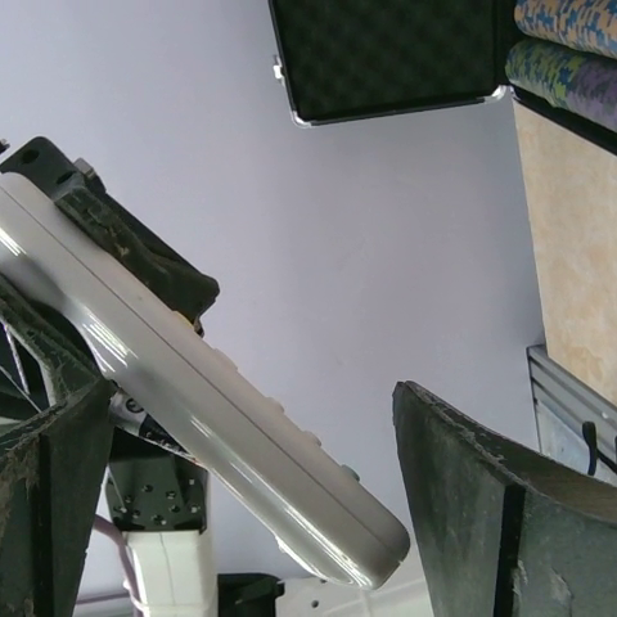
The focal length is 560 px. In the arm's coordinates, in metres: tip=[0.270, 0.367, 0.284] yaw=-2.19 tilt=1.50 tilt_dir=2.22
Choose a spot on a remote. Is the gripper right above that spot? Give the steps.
Remote: at (341, 534)
Where the gripper would land: right of the picture
Offset right in the picture: about 0.007 m, after correcting for the viewing angle (in raw pixels, the point is left of the landing spot)
Offset up in the picture: about 0.044 m
Picture right, in the arm's axes = (cos(yaw), sin(yaw)) = (cos(-2.19), sin(-2.19)) = (-0.580, -0.814)
Picture up, in the arm's axes = (-sin(yaw), cos(yaw)) = (0.814, -0.580)
Move = offset right * picture right + offset up * picture up = 0.007 * (-0.580, -0.814) + 0.044 * (0.814, -0.580) = (0.032, -0.031) m
Goal = tip + move = (0.270, 0.367) + (0.032, -0.031) = (0.302, 0.336) m
Length of the move = sqrt(0.032^2 + (-0.031)^2) = 0.045 m
Lined up (within 0.02 m)? 0.045 >= 0.02, so no
